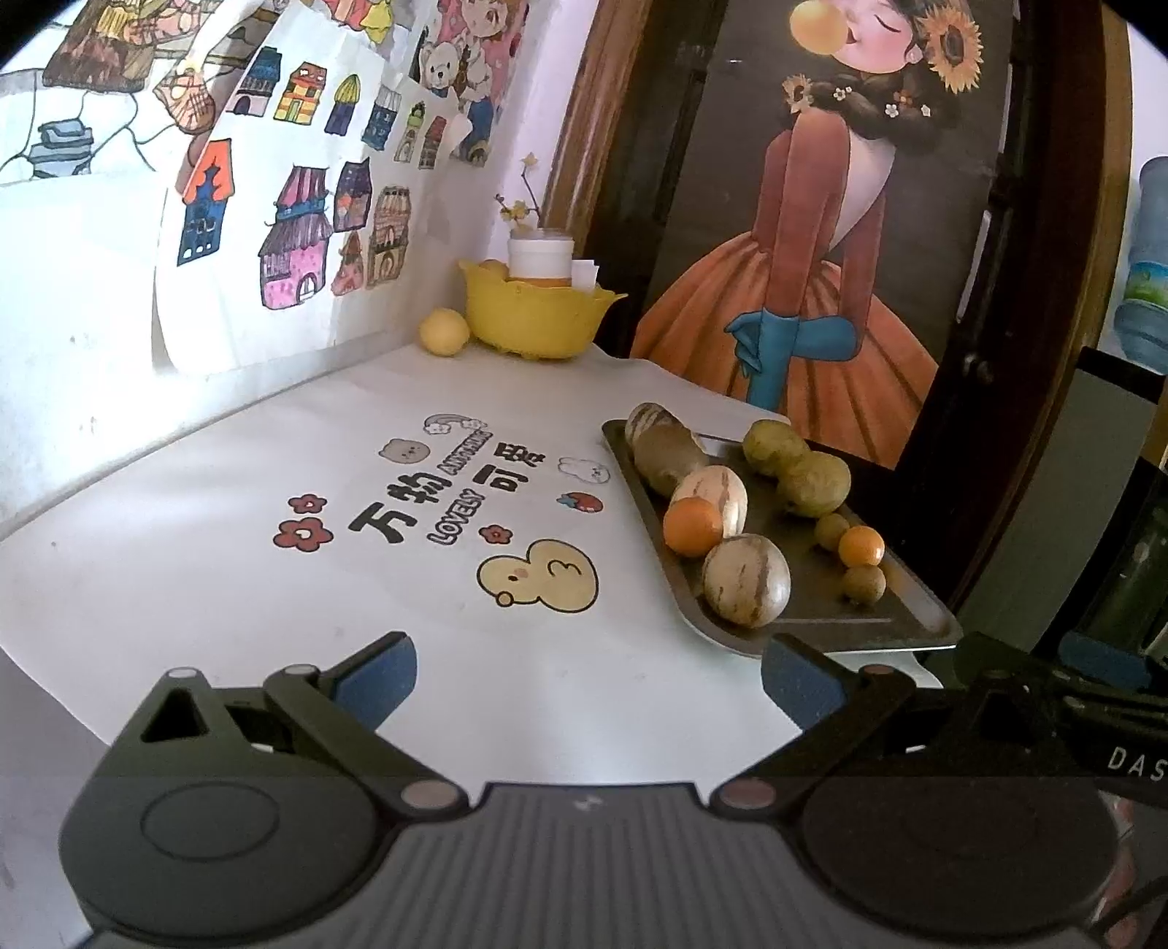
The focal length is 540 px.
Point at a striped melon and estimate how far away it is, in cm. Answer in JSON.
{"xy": [744, 571], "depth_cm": 26.5}
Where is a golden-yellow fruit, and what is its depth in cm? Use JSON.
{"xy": [444, 331], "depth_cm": 56.9}
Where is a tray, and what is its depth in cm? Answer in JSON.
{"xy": [910, 617], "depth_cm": 31.1}
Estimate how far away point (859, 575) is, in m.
0.314
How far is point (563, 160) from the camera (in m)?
0.671
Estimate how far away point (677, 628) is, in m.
0.265
